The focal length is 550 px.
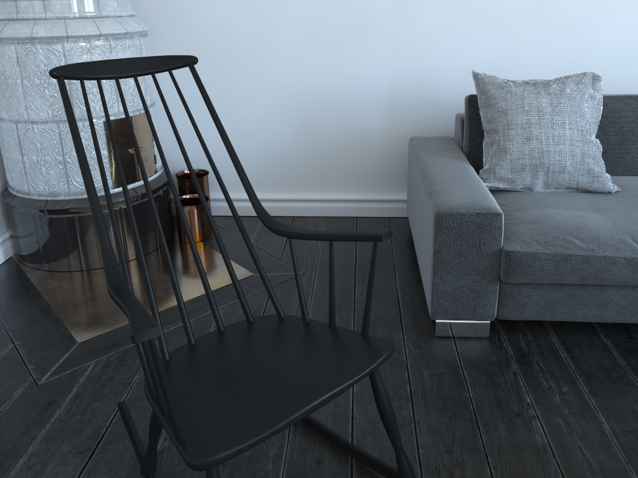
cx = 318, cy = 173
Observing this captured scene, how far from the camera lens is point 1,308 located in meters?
2.18

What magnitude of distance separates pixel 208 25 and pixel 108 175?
3.01ft

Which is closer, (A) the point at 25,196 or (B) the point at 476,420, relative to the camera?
(B) the point at 476,420

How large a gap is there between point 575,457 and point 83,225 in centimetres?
202

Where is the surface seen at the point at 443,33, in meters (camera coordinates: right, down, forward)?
(0.62, -0.69, 2.71)

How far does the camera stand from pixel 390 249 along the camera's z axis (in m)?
2.61

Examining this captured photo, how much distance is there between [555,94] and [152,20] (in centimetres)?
195

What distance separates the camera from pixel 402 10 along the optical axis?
8.82 ft

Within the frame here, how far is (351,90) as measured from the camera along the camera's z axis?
2826mm

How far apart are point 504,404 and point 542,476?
0.84 feet

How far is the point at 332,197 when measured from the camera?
2.99 meters

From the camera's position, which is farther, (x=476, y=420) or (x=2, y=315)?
(x=2, y=315)

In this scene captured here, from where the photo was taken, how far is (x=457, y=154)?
2.38m

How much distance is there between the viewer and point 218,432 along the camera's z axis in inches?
39.6

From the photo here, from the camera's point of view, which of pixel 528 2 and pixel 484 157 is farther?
pixel 528 2

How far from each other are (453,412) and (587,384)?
17.5 inches

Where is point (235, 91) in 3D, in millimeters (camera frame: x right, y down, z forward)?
(-439, -429, 2871)

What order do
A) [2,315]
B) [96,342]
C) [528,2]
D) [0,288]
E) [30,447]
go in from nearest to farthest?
[30,447]
[96,342]
[2,315]
[0,288]
[528,2]

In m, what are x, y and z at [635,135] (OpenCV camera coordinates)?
(1.37, -0.16, 2.37)

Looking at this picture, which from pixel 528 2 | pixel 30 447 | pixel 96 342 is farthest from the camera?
pixel 528 2

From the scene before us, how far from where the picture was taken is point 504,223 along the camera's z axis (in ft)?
6.36

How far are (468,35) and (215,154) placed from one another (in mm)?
1451

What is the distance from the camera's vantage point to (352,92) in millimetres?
2827
